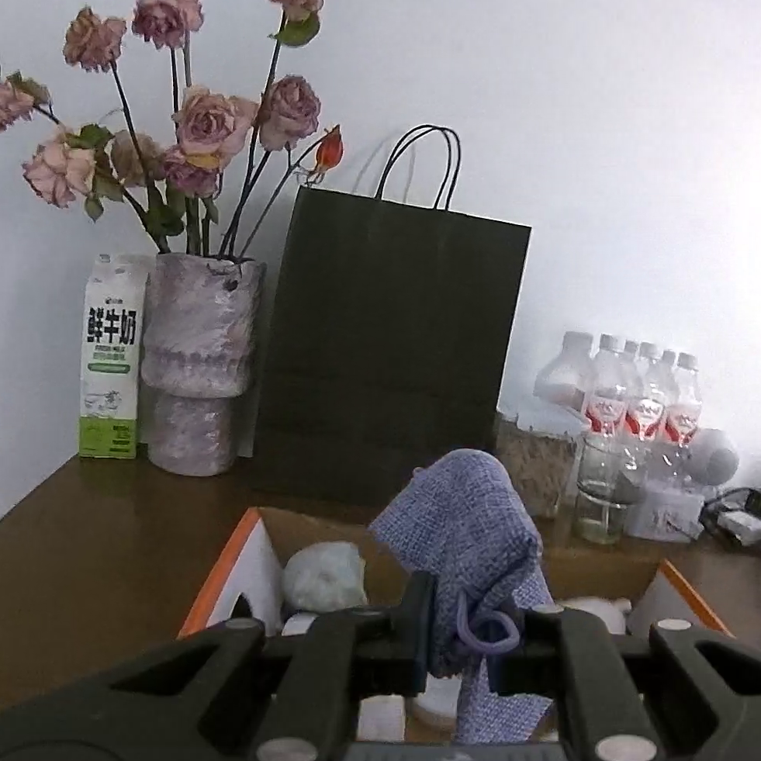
<question>Which side of centre, left or right, is the only one the milk carton seen at (111, 364) is present in? Return JSON.</question>
<answer>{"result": "left"}</answer>
<question>If a crop mistakenly cut the milk carton seen at (111, 364) out of the photo, which half was removed, left or right? Return JSON.</question>
<answer>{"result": "left"}</answer>
